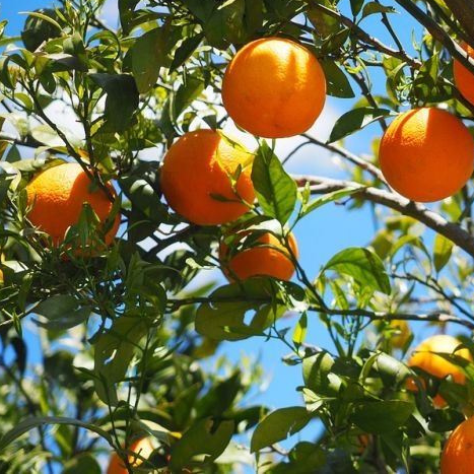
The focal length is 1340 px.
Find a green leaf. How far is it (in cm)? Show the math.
Position in the image: (237, 309)
Edge pixels: (195, 327), (275, 295)
Size in the image = √((275 − 195)² + (327 − 295)²) = 86 px
Physical size ≈ 6.7 cm
Distance from the camera = focal length × physical size / size in the image = 1340 × 6.7 / 86 = 104.4 cm
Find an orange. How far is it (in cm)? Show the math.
Position in the image: (274, 88)
Edge pixels: (223, 79), (325, 96)
Size in the image = √((325 − 223)² + (96 − 79)²) = 103 px
Physical size ≈ 7.1 cm
Distance from the camera = focal length × physical size / size in the image = 1340 × 7.1 / 103 = 92.4 cm
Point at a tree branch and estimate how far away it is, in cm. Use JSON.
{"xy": [441, 228], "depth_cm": 113.9}
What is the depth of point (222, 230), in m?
1.07
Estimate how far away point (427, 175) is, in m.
0.97
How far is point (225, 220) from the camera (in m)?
1.04
